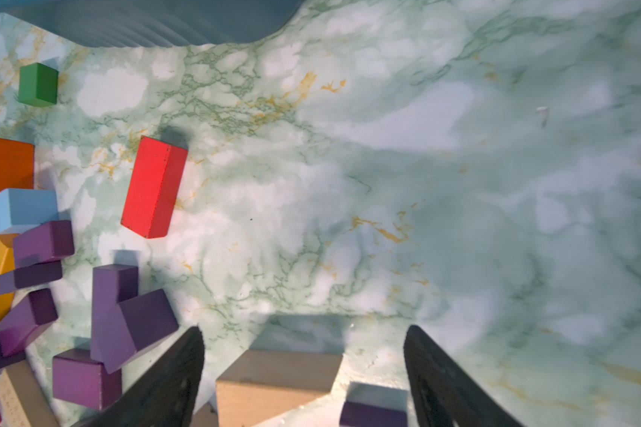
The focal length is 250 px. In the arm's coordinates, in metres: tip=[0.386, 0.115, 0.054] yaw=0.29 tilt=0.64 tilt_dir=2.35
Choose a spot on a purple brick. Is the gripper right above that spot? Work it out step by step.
Purple brick: at (31, 316)
Where the gripper would land: (325, 305)
Offset right in the image ~ -0.242 m
Offset up in the image ~ -0.032 m
Image right, in the arm's axes = (cos(yaw), sin(yaw)) = (cos(0.29), sin(0.29)) = (0.958, 0.286)
Image up, in the arm's axes = (-sin(yaw), cos(yaw)) = (-0.286, 0.958)
Move = offset right * image right + offset up * image up = -0.242 * (0.958, 0.286) + (-0.032) * (-0.286, 0.958) = (-0.223, -0.100) m
Target = tip + move = (0.386, 0.115) + (-0.223, -0.100) = (0.163, 0.015) m
Distance to move = sqrt((-0.223)**2 + (-0.100)**2) = 0.244 m
Lined up (within 0.02 m)? 0.244 >= 0.02, so no
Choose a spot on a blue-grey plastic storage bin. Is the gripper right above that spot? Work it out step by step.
Blue-grey plastic storage bin: at (111, 10)
Where the gripper would land: (325, 305)
Offset right in the image ~ -0.105 m
Offset up in the image ~ 0.147 m
Image right, in the arm's axes = (cos(yaw), sin(yaw)) = (cos(0.29), sin(0.29)) = (0.958, 0.286)
Image up, in the arm's axes = (-sin(yaw), cos(yaw)) = (-0.286, 0.958)
Move = offset right * image right + offset up * image up = -0.105 * (0.958, 0.286) + 0.147 * (-0.286, 0.958) = (-0.143, 0.111) m
Target = tip + move = (0.386, 0.115) + (-0.143, 0.111) = (0.243, 0.226) m
Distance to move = sqrt((-0.143)**2 + 0.111**2) = 0.181 m
Lined up (within 0.02 m)? 0.181 >= 0.02, so no
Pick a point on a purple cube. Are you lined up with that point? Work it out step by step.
Purple cube: at (114, 277)
Where the gripper would land: (325, 305)
Offset right in the image ~ -0.146 m
Offset up in the image ~ 0.005 m
Image right, in the arm's axes = (cos(yaw), sin(yaw)) = (cos(0.29), sin(0.29)) = (0.958, 0.286)
Image up, in the arm's axes = (-sin(yaw), cos(yaw)) = (-0.286, 0.958)
Move = offset right * image right + offset up * image up = -0.146 * (0.958, 0.286) + 0.005 * (-0.286, 0.958) = (-0.141, -0.037) m
Target = tip + move = (0.386, 0.115) + (-0.141, -0.037) = (0.245, 0.078) m
Distance to move = sqrt((-0.141)**2 + (-0.037)**2) = 0.146 m
Lined up (within 0.02 m)? 0.146 >= 0.02, so no
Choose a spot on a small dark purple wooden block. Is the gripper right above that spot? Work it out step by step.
Small dark purple wooden block: at (44, 244)
Where the gripper would land: (325, 305)
Offset right in the image ~ -0.228 m
Offset up in the image ~ 0.023 m
Image right, in the arm's axes = (cos(yaw), sin(yaw)) = (cos(0.29), sin(0.29)) = (0.958, 0.286)
Image up, in the arm's axes = (-sin(yaw), cos(yaw)) = (-0.286, 0.958)
Move = offset right * image right + offset up * image up = -0.228 * (0.958, 0.286) + 0.023 * (-0.286, 0.958) = (-0.225, -0.043) m
Target = tip + move = (0.386, 0.115) + (-0.225, -0.043) = (0.161, 0.072) m
Distance to move = sqrt((-0.225)**2 + (-0.043)**2) = 0.229 m
Lined up (within 0.02 m)? 0.229 >= 0.02, so no
